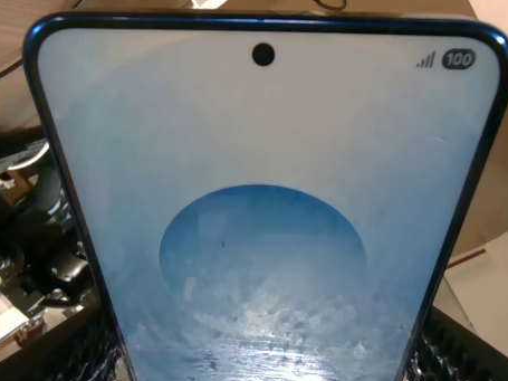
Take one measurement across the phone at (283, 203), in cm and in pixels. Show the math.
Physical size ≈ 8.3 cm
Opposite edges: (70, 201), (468, 205)
Size in the image = √((468 − 70)² + (205 − 201)²) = 398 px
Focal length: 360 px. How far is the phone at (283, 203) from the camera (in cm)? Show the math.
Distance = focal length × physical size ÷ size in the image = 360 × 8.3 ÷ 398 = 7.5 cm
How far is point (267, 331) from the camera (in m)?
0.09
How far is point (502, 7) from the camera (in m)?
0.67
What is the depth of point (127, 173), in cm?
7.4
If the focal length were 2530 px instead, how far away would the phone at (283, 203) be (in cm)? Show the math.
Distance = focal length × physical size ÷ size in the image = 2530 × 8.3 ÷ 398 = 52.8 cm
